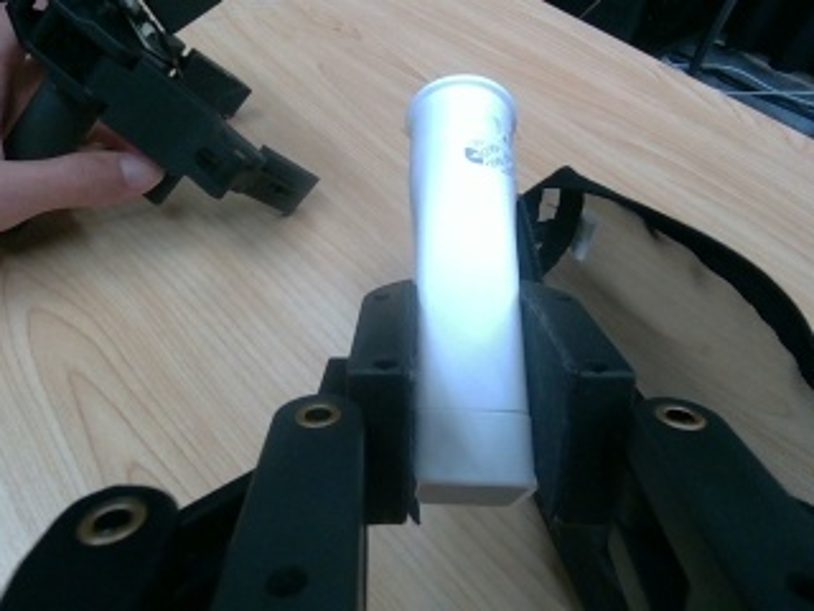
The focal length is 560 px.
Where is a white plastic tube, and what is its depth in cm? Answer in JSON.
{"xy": [474, 426], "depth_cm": 9.1}
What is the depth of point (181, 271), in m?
0.255
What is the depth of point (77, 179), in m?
0.220
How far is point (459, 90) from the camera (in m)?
0.146
